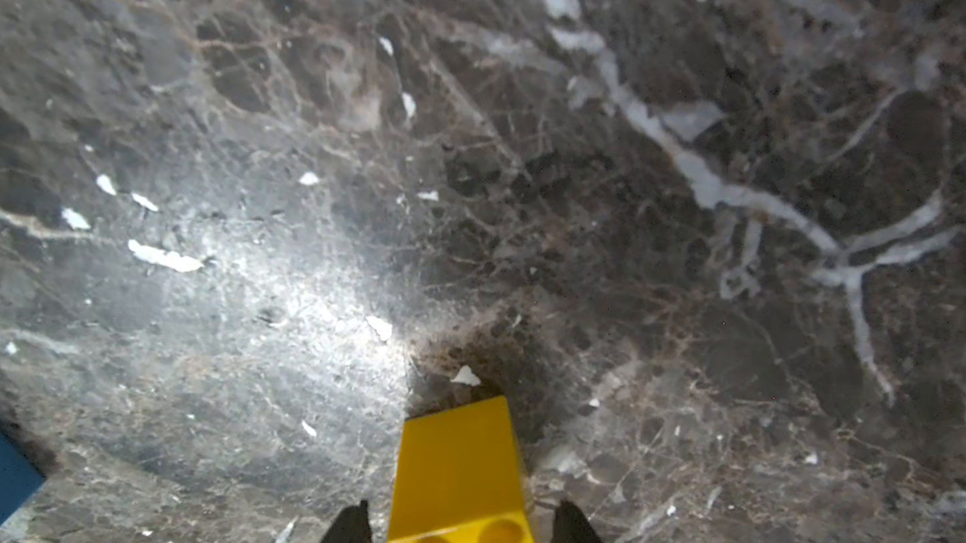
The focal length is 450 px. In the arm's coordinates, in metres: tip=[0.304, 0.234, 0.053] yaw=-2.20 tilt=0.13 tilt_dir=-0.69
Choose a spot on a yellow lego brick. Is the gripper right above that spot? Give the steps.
Yellow lego brick: pixel (466, 524)
Going straight down, the gripper lands at: (454, 496)
Offset right in the picture ≈ 0.003 m
Offset up in the picture ≈ -0.002 m
Picture right, in the arm's axes = (cos(yaw), sin(yaw)) = (cos(-2.20), sin(-2.20)) = (-0.589, -0.808)
Picture up, in the arm's axes = (-sin(yaw), cos(yaw)) = (0.808, -0.589)
Move = offset right * picture right + offset up * picture up = 0.003 * (-0.589, -0.808) + (-0.002) * (0.808, -0.589) = (-0.003, -0.001) m
Target = tip + move = (0.304, 0.234) + (-0.003, -0.001) = (0.301, 0.233) m
Distance to move = sqrt((-0.003)^2 + (-0.001)^2) = 0.003 m
Lined up (within 0.02 m)? 0.003 < 0.02, so yes
